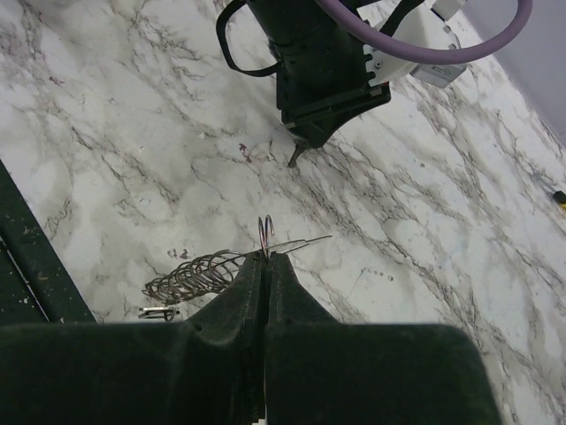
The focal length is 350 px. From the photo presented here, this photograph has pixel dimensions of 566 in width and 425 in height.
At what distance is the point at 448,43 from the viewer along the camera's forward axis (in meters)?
0.258

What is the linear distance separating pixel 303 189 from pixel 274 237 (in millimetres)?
69

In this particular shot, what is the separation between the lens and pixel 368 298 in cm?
38.4

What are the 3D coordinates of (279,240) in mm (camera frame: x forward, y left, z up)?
(372, 7, -27)

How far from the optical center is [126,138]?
0.354m

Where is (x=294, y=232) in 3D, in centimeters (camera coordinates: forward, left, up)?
(38.0, -1.0, -1.9)

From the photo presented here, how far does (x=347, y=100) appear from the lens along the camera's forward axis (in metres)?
0.302

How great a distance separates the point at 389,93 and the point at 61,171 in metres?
0.310

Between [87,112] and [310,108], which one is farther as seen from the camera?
[87,112]

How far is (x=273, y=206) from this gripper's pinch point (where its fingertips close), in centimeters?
23.4

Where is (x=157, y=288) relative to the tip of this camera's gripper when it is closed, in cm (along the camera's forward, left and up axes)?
(17.2, 11.3, -4.8)

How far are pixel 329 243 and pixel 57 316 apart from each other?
0.268m

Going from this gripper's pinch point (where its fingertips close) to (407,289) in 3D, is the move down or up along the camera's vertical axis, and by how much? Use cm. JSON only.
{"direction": "down", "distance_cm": 6.7}

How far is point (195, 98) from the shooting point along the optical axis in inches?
15.38

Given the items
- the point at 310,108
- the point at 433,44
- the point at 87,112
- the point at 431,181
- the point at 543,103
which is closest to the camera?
the point at 433,44

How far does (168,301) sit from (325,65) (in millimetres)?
248

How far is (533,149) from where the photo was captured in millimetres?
551

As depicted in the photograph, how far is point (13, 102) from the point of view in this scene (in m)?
0.331

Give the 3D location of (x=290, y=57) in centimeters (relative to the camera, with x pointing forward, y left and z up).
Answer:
(26.7, -0.4, 12.2)

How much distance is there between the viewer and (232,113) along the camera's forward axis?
0.400m

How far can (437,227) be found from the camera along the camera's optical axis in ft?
1.455

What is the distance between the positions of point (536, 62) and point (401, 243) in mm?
420

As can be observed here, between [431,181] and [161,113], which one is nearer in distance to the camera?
[161,113]

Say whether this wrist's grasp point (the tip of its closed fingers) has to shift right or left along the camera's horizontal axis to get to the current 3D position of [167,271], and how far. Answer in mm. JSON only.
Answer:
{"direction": "left", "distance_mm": 106}

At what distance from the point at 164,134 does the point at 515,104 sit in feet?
1.829

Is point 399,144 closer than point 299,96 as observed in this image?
No

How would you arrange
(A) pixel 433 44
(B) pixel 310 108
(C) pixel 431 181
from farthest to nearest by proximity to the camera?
(C) pixel 431 181 > (B) pixel 310 108 > (A) pixel 433 44
